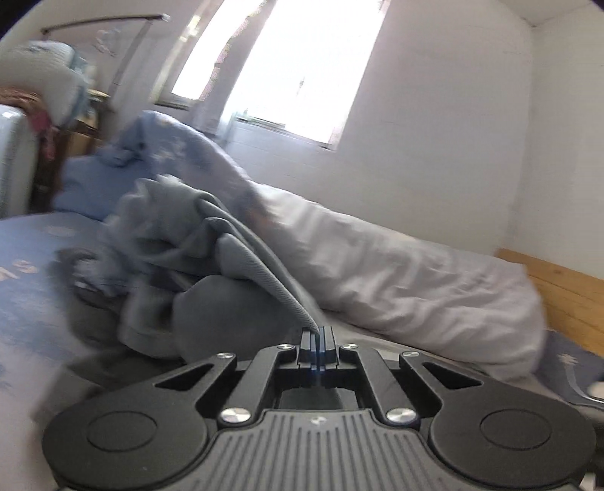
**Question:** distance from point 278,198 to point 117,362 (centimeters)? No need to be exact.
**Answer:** 59

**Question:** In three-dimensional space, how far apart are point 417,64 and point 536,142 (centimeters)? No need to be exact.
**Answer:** 88

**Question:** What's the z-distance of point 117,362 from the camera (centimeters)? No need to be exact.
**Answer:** 21

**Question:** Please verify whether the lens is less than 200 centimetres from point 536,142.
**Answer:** Yes.

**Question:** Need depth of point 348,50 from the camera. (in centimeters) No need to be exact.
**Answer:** 116

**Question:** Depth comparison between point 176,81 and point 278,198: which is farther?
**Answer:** point 176,81

